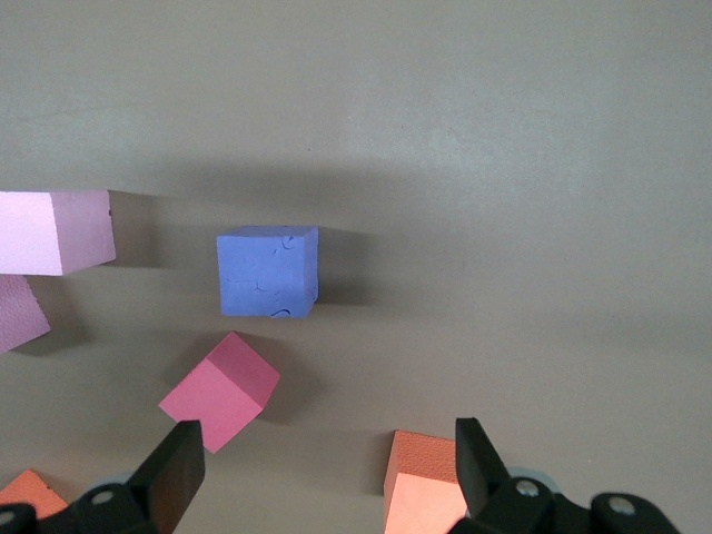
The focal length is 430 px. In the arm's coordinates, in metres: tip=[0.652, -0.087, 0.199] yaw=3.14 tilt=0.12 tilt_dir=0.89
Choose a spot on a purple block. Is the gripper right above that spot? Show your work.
Purple block: pixel (23, 322)
Spot straight below the gripper: (361, 288)
Offset right in the image ≈ -0.287 m
Offset up in the image ≈ -0.023 m
Image right, in the arm's axes = (cos(yaw), sin(yaw)) = (cos(3.14), sin(3.14)) = (-1.000, 0.002)
Image up, in the arm's axes = (-sin(yaw), cos(yaw)) = (-0.002, -1.000)
Move = offset right × image right + offset up × image up = -0.287 × (-1.000, 0.002) + (-0.023) × (-0.002, -1.000) = (0.287, 0.022) m
Goal = tip + move = (0.652, -0.087) + (0.287, 0.022) = (0.939, -0.065) m
Distance to move = √(0.287² + 0.022²) = 0.288 m
Lined up (within 0.02 m)? 0.288 ≥ 0.02, so no
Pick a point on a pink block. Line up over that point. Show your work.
Pink block: pixel (228, 388)
Spot straight below the gripper: (361, 288)
Offset right in the image ≈ -0.099 m
Offset up in the image ≈ -0.063 m
Image right, in the arm's axes = (cos(yaw), sin(yaw)) = (cos(3.14), sin(3.14)) = (-1.000, 0.002)
Image up, in the arm's axes = (-sin(yaw), cos(yaw)) = (-0.002, -1.000)
Move = offset right × image right + offset up × image up = -0.099 × (-1.000, 0.002) + (-0.063) × (-0.002, -1.000) = (0.099, 0.063) m
Goal = tip + move = (0.652, -0.087) + (0.099, 0.063) = (0.751, -0.024) m
Distance to move = √(0.099² + 0.063²) = 0.117 m
Already lined up (within 0.02 m)? 0.117 ≥ 0.02, so no
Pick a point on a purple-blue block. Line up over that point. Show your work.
Purple-blue block: pixel (265, 261)
Spot straight below the gripper: (361, 288)
Offset right in the image ≈ -0.064 m
Offset up in the image ≈ 0.035 m
Image right, in the arm's axes = (cos(yaw), sin(yaw)) = (cos(3.14), sin(3.14)) = (-1.000, 0.002)
Image up, in the arm's axes = (-sin(yaw), cos(yaw)) = (-0.002, -1.000)
Move = offset right × image right + offset up × image up = -0.064 × (-1.000, 0.002) + 0.035 × (-0.002, -1.000) = (0.064, -0.035) m
Goal = tip + move = (0.652, -0.087) + (0.064, -0.035) = (0.716, -0.122) m
Distance to move = √(0.064² + (-0.035)²) = 0.073 m
Already lined up (within 0.02 m)? 0.073 ≥ 0.02, so no
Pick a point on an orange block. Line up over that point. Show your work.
Orange block: pixel (421, 490)
Spot straight below the gripper: (361, 288)
Offset right in the image ≈ 0.048 m
Offset up in the image ≈ -0.148 m
Image right, in the arm's axes = (cos(yaw), sin(yaw)) = (cos(3.14), sin(3.14)) = (-1.000, 0.002)
Image up, in the arm's axes = (-sin(yaw), cos(yaw)) = (-0.002, -1.000)
Move = offset right × image right + offset up × image up = 0.048 × (-1.000, 0.002) + (-0.148) × (-0.002, -1.000) = (-0.048, 0.148) m
Goal = tip + move = (0.652, -0.087) + (-0.048, 0.148) = (0.604, 0.061) m
Distance to move = √((-0.048)² + 0.148²) = 0.156 m
Already lined up (within 0.02 m)? 0.156 ≥ 0.02, so no
